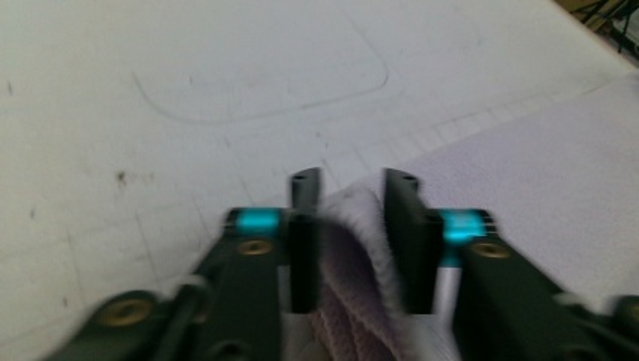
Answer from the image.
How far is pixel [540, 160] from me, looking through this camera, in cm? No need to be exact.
around 22 centimeters
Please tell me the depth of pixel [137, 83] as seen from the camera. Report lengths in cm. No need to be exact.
around 14 centimeters
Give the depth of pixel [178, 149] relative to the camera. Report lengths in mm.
around 129 millimeters
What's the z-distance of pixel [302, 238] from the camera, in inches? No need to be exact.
around 3 inches
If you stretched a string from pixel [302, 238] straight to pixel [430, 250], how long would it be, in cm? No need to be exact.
around 3 centimeters
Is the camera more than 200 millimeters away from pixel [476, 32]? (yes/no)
yes
